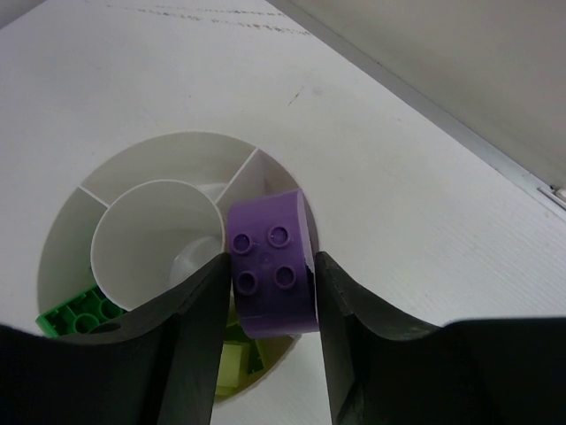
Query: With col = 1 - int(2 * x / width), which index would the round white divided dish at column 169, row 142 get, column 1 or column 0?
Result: column 1
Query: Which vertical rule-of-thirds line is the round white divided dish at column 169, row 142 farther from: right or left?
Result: right
